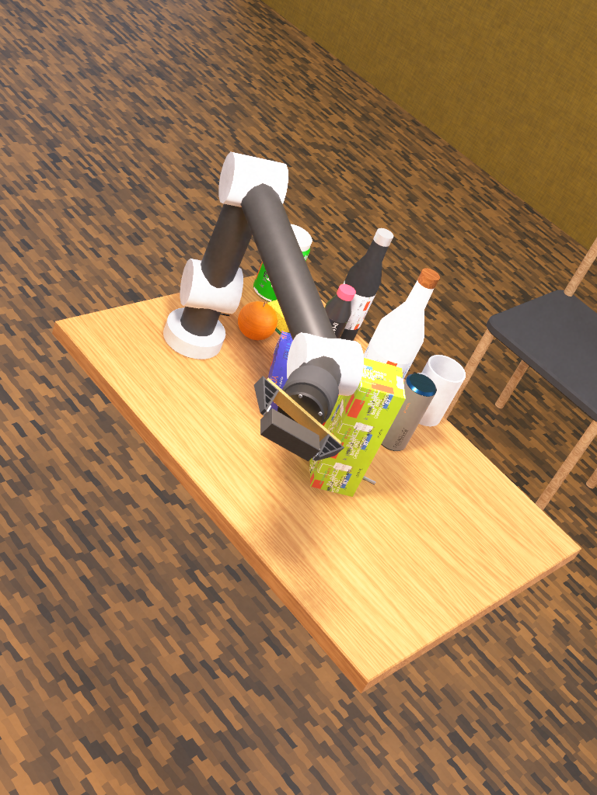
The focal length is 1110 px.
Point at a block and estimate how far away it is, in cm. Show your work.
Position in the image: (290, 435)
Opposite edges: (261, 418), (318, 451)
Span in pixels = √((318 - 261)² + (451 - 418)²) = 66 px
Actual span ≈ 8.2 cm
Distance = focal length × actual span / span in pixels = 1110 × 8.2 / 66 = 137.9 cm
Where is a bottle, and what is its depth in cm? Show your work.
Position in the image: (366, 281)
Opposite edges: (347, 276), (376, 290)
Span in pixels = √((376 - 347)² + (290 - 276)²) = 32 px
Actual span ≈ 5.7 cm
Distance = focal length × actual span / span in pixels = 1110 × 5.7 / 32 = 197.7 cm
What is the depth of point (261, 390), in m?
1.375
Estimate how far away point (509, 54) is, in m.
4.588
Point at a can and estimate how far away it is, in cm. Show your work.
Position in the image: (410, 411)
Opposite edges: (389, 448), (425, 375)
Span in pixels = √((425 - 389)² + (448 - 375)²) = 81 px
Actual span ≈ 13.8 cm
Distance = focal length × actual span / span in pixels = 1110 × 13.8 / 81 = 189.1 cm
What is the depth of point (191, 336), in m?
1.816
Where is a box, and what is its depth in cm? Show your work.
Position in the image: (360, 428)
Opposite edges: (322, 488), (389, 364)
Span in pixels = √((389 - 322)² + (488 - 364)²) = 141 px
Actual span ≈ 22.3 cm
Distance = focal length × actual span / span in pixels = 1110 × 22.3 / 141 = 175.6 cm
